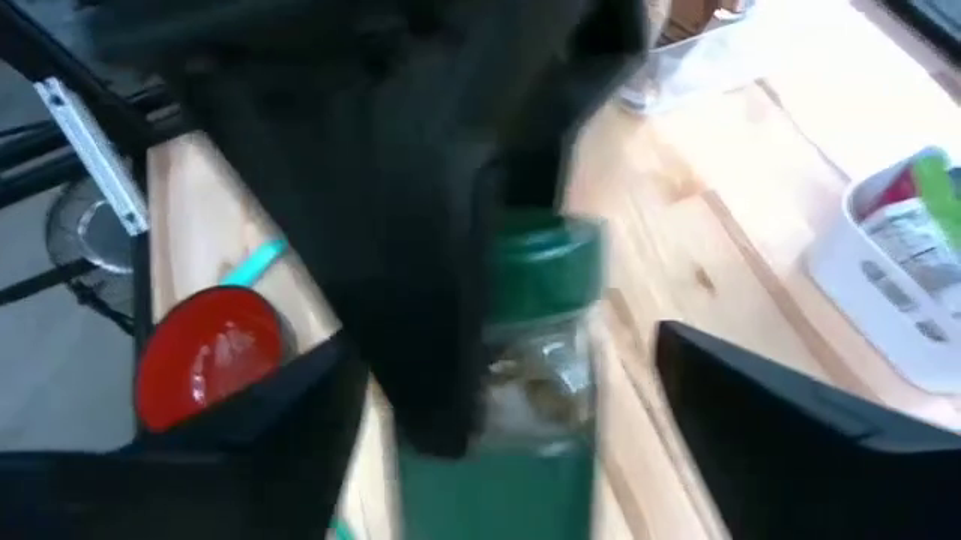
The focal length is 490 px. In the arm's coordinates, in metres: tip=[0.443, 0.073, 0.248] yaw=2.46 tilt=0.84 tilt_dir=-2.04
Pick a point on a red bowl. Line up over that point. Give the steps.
Red bowl: pixel (215, 350)
Where the gripper would land: (524, 349)
Error right in the picture ≈ -0.262 m
Error up in the picture ≈ 0.074 m
Picture right, in the arm's axes = (cos(yaw), sin(yaw)) = (cos(2.46), sin(2.46)) = (-0.777, 0.630)
Picture up, in the arm's axes = (-sin(yaw), cos(yaw)) = (-0.630, -0.777)
Move = error right · picture right + error up · picture up = -0.262 · (-0.777, 0.630) + 0.074 · (-0.630, -0.777) = (0.157, -0.223) m
Goal = tip + move = (0.443, 0.073) + (0.157, -0.223) = (0.600, -0.150) m
Distance to move = √(0.157² + (-0.223)²) = 0.273 m
Already lined up (within 0.02 m)? 0.273 ≥ 0.02, so no
